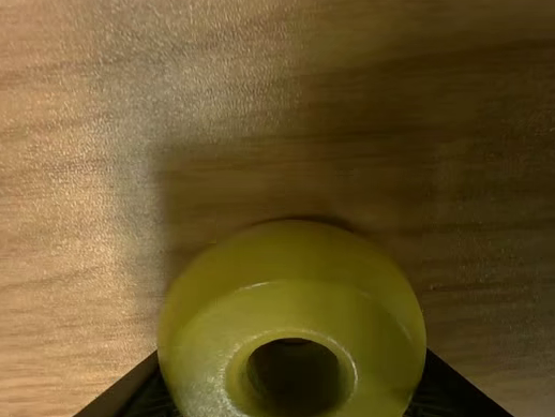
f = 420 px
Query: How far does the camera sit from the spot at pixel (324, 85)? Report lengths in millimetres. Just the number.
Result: 67
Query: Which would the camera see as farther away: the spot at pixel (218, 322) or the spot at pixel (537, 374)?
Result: spot at pixel (537, 374)
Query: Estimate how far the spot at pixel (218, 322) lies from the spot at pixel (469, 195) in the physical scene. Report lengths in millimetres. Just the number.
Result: 49
